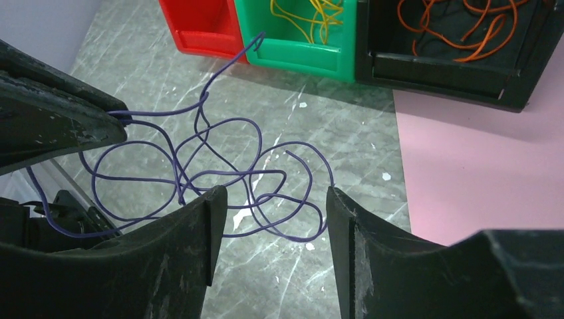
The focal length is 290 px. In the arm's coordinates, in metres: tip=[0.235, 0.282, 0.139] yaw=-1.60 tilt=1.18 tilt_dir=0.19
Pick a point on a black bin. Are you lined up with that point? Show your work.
Black bin: at (492, 81)
Where the gripper would land if it went straight down: (346, 211)
Offset right in the picture ~ 0.116 m
Offset up in the picture ~ 0.078 m
Picture right, in the arm's axes = (cos(yaw), sin(yaw)) = (cos(-1.60), sin(-1.60)) = (-0.029, -1.000)
Picture up, in the arm's axes = (-sin(yaw), cos(yaw)) = (1.000, -0.029)
Move = offset right * picture right + offset up * picture up = 0.116 * (-0.029, -1.000) + 0.078 * (1.000, -0.029) = (0.075, -0.118) m
Goal = tip + move = (0.235, 0.282) + (0.075, -0.118) = (0.310, 0.164) m
Length of the move = sqrt(0.075**2 + (-0.118)**2) = 0.140 m
Lined up (within 0.02 m)? 0.140 >= 0.02, so no
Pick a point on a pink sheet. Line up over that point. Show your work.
Pink sheet: at (482, 153)
Where the gripper would land if it went straight down: (346, 211)
Offset right in the picture ~ 0.109 m
Offset up in the picture ~ 0.040 m
Picture right, in the arm's axes = (cos(yaw), sin(yaw)) = (cos(-1.60), sin(-1.60)) = (-0.029, -1.000)
Picture up, in the arm's axes = (-sin(yaw), cos(yaw)) = (1.000, -0.029)
Move = offset right * picture right + offset up * picture up = 0.109 * (-0.029, -1.000) + 0.040 * (1.000, -0.029) = (0.037, -0.110) m
Goal = tip + move = (0.235, 0.282) + (0.037, -0.110) = (0.272, 0.172) m
Length of the move = sqrt(0.037**2 + (-0.110)**2) = 0.116 m
Lined up to begin with (within 0.02 m)? 0.116 >= 0.02, so no
